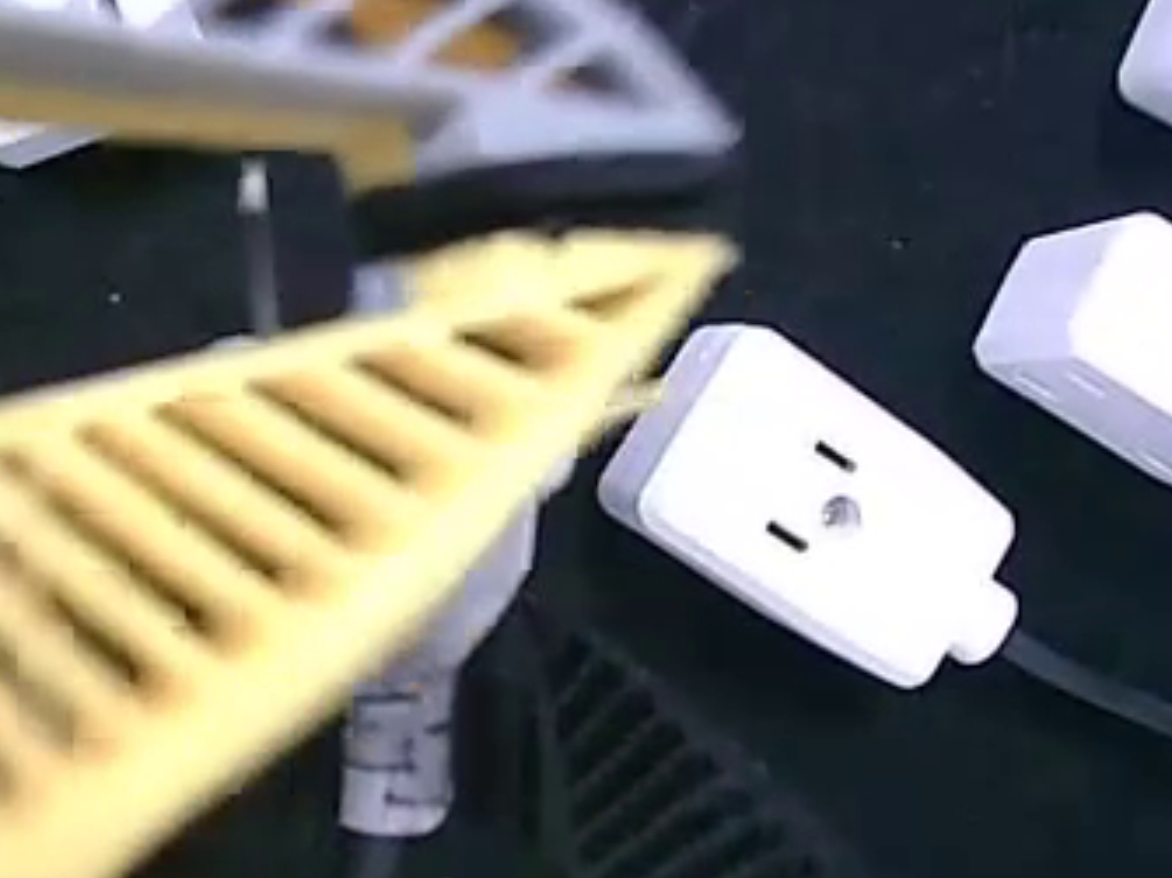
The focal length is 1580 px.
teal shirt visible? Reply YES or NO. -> NO
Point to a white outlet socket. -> column 823, row 494
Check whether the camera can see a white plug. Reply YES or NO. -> YES
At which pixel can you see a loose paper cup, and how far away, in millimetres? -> There isn't a loose paper cup in this view.
